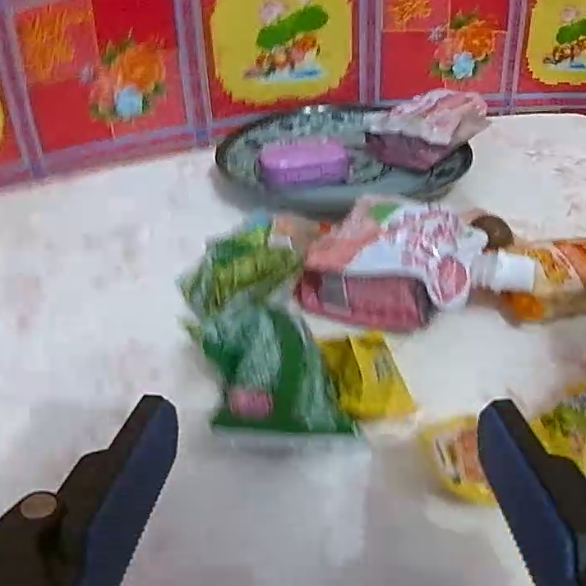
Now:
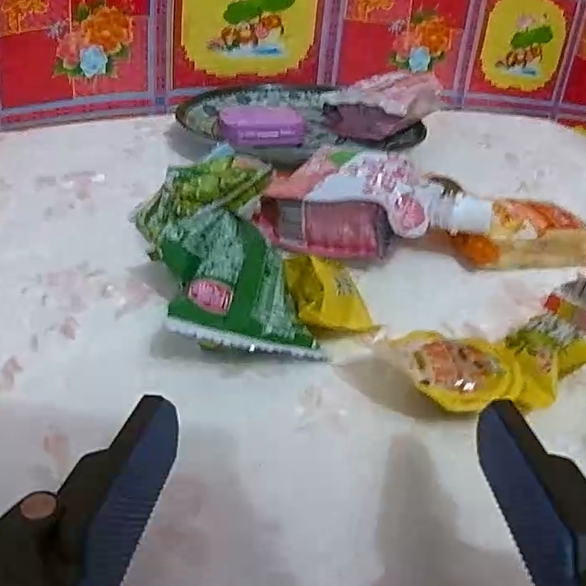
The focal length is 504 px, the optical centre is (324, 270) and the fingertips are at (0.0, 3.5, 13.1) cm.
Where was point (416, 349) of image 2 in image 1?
[451, 440]
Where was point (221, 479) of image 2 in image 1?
[264, 565]
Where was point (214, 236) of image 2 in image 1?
[252, 335]
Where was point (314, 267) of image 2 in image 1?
[353, 351]
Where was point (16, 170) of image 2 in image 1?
[63, 228]
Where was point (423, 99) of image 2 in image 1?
[468, 121]
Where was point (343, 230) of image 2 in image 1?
[385, 299]
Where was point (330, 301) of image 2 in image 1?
[370, 388]
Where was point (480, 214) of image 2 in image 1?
[523, 271]
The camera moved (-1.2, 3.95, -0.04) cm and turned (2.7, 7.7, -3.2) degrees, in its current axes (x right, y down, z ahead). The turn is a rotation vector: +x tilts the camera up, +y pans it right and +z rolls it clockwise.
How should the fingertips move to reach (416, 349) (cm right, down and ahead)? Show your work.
In image 1: (451, 440)
Lens distortion: too large to triangulate
Depth ≈ 15.3 cm
Right of the camera = (x - centre x) × depth / focal length = (416 - 324) × 15.3 / 504 = 2.8 cm
Down from the camera = (y - centre y) × depth / focal length = (349 - 270) × 15.3 / 504 = 2.4 cm
From the fingertips = (right, down, depth) - fingertips = (2.8, 2.4, 15.3) - (0.0, 3.5, 13.1) = (2.8, -1.1, 2.2) cm
Is that point where the fingertips would close? no
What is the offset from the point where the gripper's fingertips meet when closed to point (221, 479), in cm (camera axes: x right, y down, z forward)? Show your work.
In image 1: (264, 565)
Lens distortion: too large to triangulate
Depth ≈ 12.8 cm
Right of the camera ≈ -2.8 cm
Down from the camera ≈ 5.7 cm
From the fingertips = (right, down, depth) - fingertips = (-2.8, 5.7, 12.8) - (0.0, 3.5, 13.1) = (-2.8, 2.2, -0.3) cm
Is that point where the fingertips would close? no
